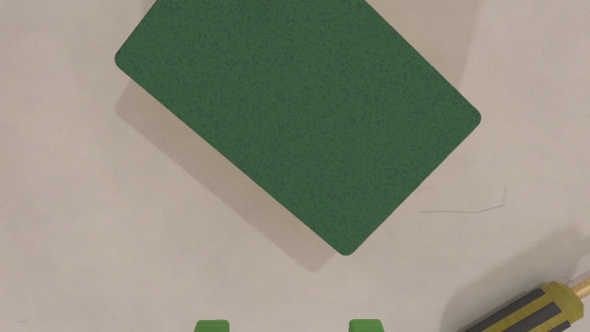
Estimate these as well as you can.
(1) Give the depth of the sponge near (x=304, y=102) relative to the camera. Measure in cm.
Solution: 14.6 centimetres
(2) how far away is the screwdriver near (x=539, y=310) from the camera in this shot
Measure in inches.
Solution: 7.0 inches
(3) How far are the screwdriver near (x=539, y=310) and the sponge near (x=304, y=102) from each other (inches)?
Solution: 5.5 inches
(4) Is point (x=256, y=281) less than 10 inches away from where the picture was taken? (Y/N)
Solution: Y
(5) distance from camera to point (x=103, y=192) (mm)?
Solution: 182 millimetres
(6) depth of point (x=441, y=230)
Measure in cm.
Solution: 18.7 centimetres
